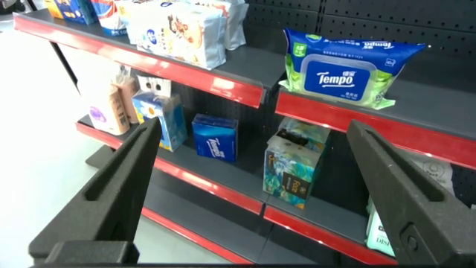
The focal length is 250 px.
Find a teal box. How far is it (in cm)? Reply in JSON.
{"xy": [293, 164], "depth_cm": 62.9}
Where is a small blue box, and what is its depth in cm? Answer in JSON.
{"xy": [216, 138], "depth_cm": 84.0}
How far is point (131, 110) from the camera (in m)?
1.050
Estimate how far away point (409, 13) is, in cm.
55.8
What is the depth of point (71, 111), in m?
1.836
